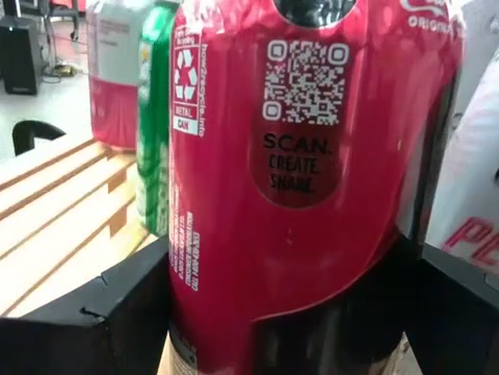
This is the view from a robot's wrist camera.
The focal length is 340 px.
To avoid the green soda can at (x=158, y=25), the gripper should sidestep right.
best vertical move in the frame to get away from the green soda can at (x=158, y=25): down
